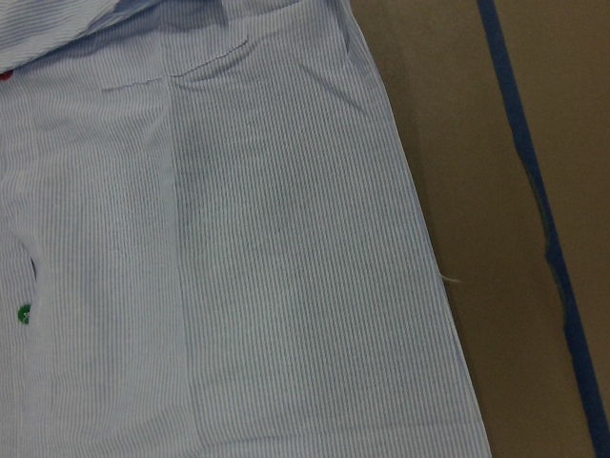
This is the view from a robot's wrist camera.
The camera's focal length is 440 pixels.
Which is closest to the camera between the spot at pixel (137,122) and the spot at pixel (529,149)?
spot at pixel (529,149)

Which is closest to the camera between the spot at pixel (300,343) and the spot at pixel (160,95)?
spot at pixel (300,343)

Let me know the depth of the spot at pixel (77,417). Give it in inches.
11.0

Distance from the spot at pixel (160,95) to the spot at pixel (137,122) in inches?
0.9

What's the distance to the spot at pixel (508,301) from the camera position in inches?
9.8

